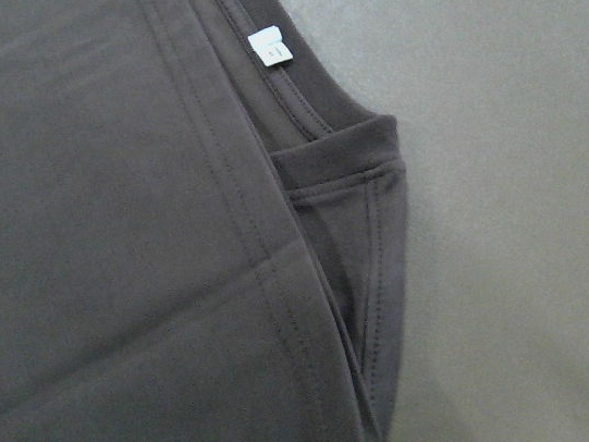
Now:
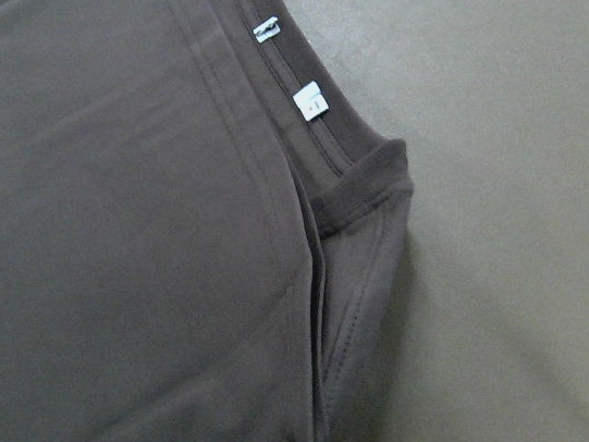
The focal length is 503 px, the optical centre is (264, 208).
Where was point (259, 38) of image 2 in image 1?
out of view
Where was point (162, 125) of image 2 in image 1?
[93, 65]
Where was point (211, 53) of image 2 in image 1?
out of view
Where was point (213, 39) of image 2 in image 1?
out of view
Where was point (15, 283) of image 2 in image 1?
out of view
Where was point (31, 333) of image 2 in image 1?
out of view
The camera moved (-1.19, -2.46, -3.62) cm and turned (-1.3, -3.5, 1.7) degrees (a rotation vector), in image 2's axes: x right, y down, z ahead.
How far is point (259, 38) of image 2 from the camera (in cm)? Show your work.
Same point in image 1: out of view, so can't triangulate
Depth ≈ 27.6 cm
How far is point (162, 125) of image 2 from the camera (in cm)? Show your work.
Same point in image 1: (93, 65)
Lens distortion: small
Without the rotation = (93, 65) rotated by (1.3, 3.5, -1.7) degrees = (121, 60)
Parallax in y = 60 − 125 = -65 px
Pixels from centre = 60 − 208 = -148 px
Depth = (focal length × move down − pixels from centre × move ahead) / parallax = (503 × (-2.46) − (-148) × (-3.62)) / (-65) = (-1237.38 − 535.76) / (-65) = -1773.14 / (-65) = 27.3 cm
